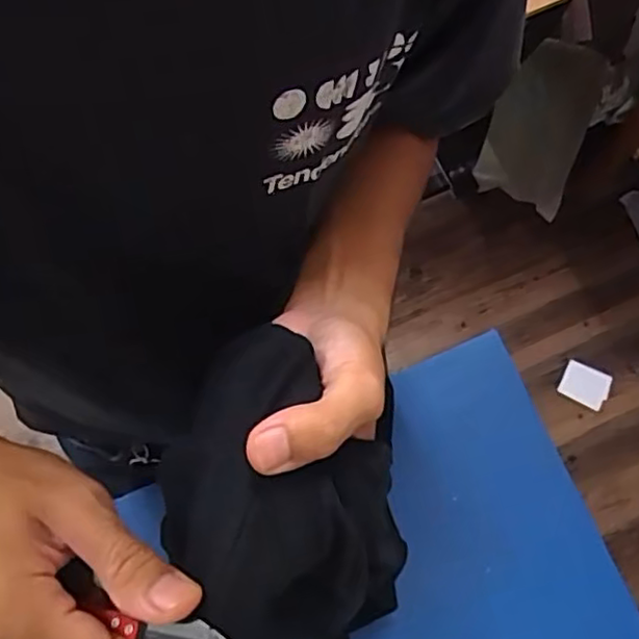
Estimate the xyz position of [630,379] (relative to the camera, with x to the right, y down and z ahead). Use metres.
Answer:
(0.750, 0.144, 1.596)

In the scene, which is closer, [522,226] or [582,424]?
[582,424]

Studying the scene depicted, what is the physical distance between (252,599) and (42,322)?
21.8 centimetres

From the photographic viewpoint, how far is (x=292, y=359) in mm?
266

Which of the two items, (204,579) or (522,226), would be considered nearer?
(204,579)

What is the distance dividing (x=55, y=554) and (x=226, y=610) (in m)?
0.069

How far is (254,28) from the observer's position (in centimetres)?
33.1

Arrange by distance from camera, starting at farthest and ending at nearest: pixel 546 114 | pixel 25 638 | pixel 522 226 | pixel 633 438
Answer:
1. pixel 522 226
2. pixel 633 438
3. pixel 546 114
4. pixel 25 638

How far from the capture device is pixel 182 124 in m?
0.366

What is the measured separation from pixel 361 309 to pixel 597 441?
140.9cm

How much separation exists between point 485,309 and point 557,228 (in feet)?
0.899

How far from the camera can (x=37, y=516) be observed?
241 mm

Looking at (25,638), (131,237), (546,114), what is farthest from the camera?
(546,114)

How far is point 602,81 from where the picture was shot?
4.688 feet

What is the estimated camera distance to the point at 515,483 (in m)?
0.712

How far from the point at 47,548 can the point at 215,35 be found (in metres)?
0.258

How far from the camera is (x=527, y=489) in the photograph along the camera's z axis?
71.0 cm

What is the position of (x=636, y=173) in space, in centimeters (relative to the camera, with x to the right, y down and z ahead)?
(81.6, -37.6, 170.2)

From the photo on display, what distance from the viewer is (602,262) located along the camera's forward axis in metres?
1.674

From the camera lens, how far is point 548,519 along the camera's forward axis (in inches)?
27.68

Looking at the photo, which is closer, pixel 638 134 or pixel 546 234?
pixel 638 134

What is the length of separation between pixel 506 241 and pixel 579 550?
114.7 cm

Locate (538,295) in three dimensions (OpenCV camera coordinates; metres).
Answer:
(0.551, -0.062, 1.664)
